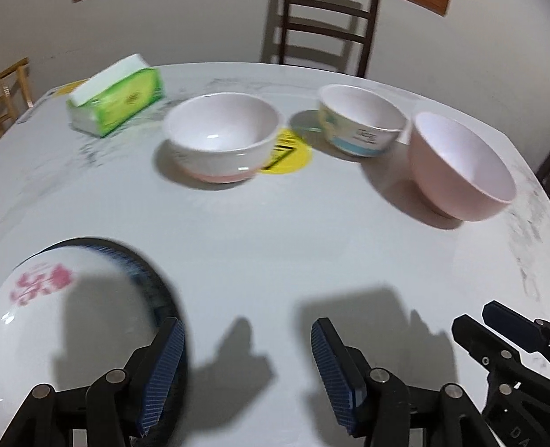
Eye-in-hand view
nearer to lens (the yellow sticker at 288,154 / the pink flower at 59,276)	pink flower
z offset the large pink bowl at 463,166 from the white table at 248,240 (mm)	70
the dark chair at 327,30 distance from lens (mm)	792
